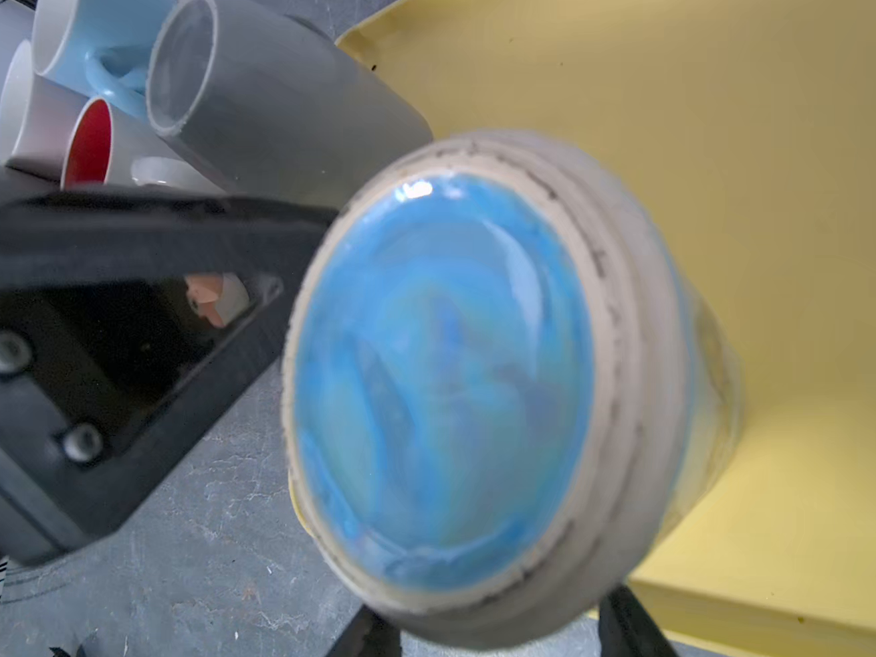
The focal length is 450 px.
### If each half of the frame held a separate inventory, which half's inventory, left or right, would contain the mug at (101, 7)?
left

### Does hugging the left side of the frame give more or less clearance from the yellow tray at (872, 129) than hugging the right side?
more

